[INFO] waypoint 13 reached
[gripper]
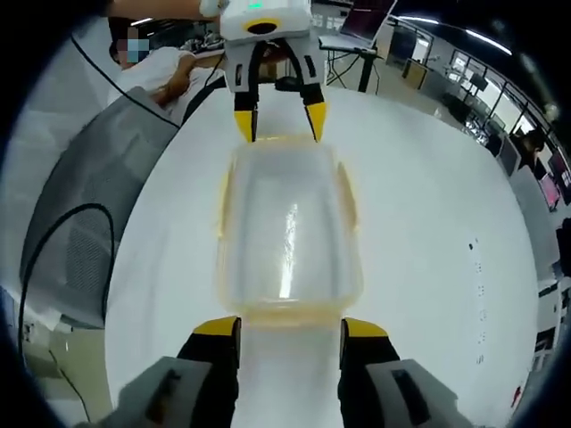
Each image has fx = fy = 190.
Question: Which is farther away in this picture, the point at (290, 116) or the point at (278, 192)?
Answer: point at (290, 116)

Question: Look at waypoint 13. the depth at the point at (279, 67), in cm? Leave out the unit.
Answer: 125.8

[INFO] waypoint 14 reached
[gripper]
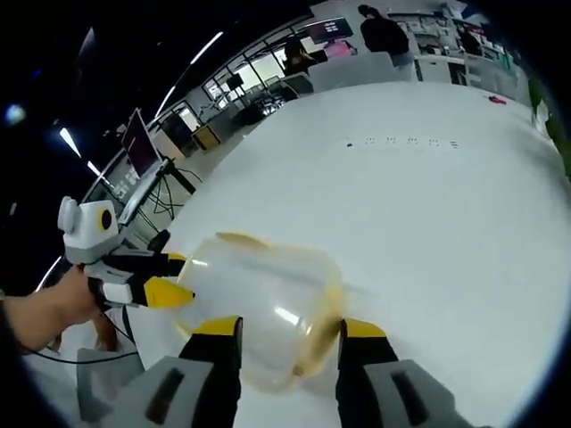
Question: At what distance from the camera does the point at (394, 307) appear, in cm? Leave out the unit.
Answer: 14.2

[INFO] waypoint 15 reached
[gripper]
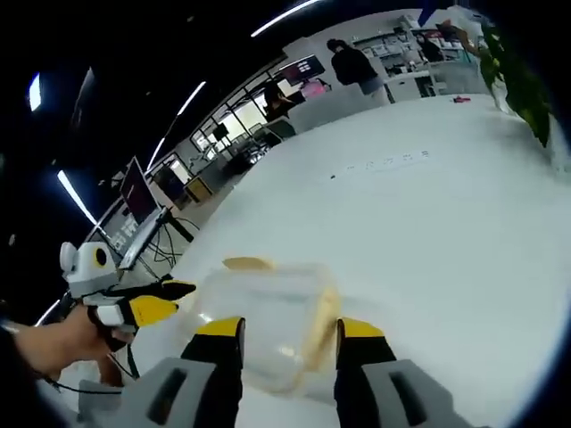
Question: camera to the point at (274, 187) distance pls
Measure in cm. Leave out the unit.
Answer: 53.5

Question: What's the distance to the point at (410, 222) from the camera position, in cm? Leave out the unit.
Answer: 20.3

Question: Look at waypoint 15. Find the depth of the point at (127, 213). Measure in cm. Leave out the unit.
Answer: 369.4

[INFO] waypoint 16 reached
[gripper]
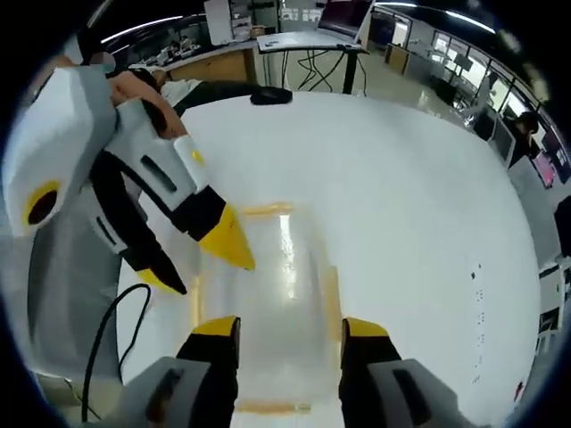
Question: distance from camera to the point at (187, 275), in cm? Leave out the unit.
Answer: 21.1

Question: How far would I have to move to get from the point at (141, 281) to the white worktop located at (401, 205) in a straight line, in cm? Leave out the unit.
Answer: 40.5

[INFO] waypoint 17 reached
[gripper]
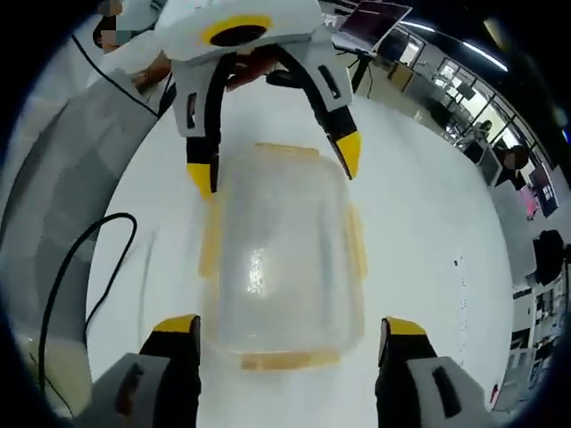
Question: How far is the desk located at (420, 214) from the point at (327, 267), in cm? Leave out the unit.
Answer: 20.7

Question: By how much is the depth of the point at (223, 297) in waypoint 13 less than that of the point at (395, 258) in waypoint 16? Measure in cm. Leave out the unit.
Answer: 2.9

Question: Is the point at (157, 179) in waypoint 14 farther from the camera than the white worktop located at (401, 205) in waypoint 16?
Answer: Yes.

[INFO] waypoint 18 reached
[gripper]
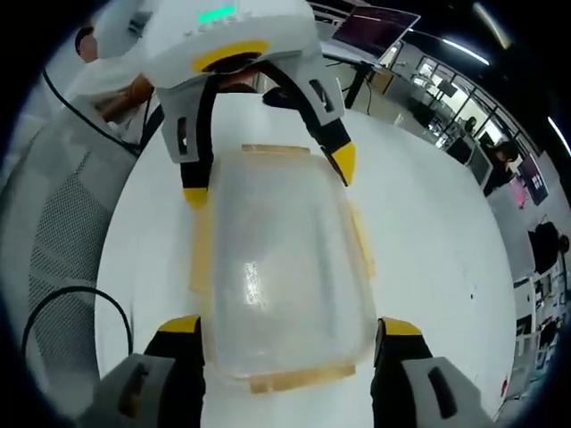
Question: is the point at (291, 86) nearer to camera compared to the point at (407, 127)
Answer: Yes.

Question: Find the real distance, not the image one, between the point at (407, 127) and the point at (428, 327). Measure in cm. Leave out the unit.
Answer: 329.1

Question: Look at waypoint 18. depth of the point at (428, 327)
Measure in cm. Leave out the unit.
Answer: 17.4

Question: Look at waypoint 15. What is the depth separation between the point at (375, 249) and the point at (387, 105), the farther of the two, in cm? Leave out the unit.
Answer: 42.2

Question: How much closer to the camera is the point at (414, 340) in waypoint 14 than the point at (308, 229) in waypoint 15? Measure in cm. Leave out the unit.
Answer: 19.7

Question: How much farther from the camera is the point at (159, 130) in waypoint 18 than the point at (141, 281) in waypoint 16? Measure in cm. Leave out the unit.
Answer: 4.3

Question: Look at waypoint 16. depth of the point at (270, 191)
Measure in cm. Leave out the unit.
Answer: 26.0

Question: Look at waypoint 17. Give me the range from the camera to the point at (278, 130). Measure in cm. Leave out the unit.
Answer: 28.1

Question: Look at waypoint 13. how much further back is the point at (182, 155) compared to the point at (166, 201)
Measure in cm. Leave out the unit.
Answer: 4.7

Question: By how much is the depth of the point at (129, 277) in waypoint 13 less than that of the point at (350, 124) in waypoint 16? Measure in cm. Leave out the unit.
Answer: 14.4

